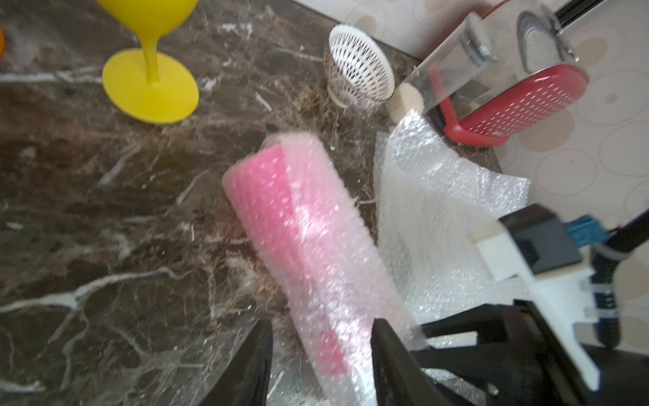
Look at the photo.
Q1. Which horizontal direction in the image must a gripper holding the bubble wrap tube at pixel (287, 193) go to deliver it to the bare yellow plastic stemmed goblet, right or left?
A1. left

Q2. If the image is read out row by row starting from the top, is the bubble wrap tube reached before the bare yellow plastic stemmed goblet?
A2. no

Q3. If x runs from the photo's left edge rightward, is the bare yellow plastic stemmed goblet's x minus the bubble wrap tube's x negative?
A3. yes

